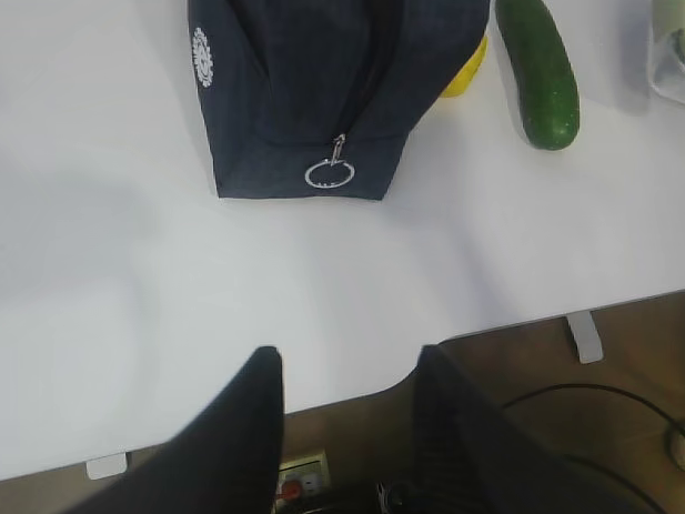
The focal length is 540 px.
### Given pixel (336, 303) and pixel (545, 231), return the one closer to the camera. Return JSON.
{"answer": "pixel (336, 303)"}

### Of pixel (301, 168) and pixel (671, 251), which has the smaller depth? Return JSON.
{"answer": "pixel (301, 168)"}

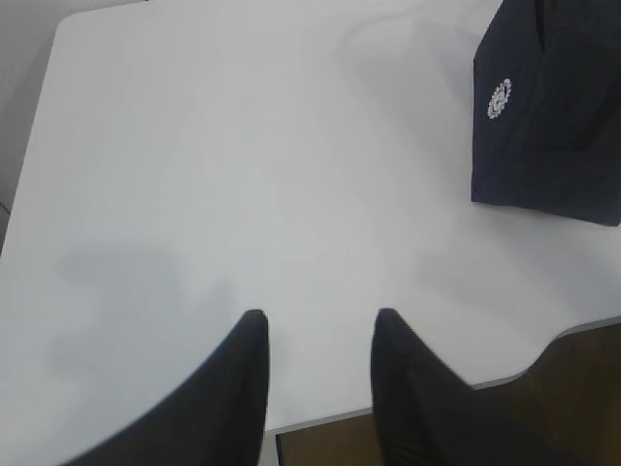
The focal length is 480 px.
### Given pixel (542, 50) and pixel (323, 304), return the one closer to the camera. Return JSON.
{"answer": "pixel (542, 50)"}

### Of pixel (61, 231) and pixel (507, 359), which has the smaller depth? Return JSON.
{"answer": "pixel (507, 359)"}

